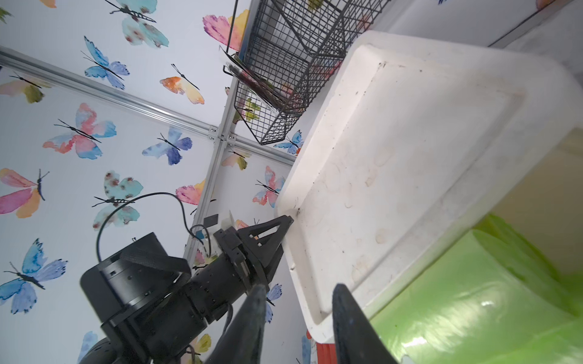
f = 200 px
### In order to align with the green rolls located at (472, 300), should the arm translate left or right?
right

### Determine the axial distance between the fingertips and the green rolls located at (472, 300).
about 14 millimeters

